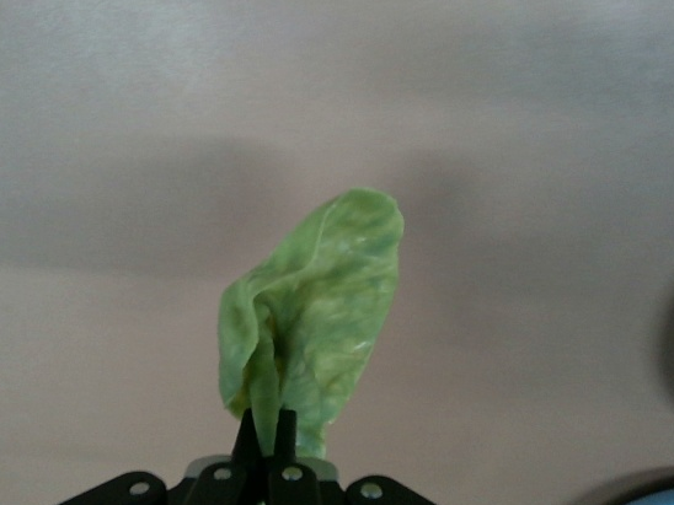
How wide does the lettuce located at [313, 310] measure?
Around 5.2 centimetres, I'd say.
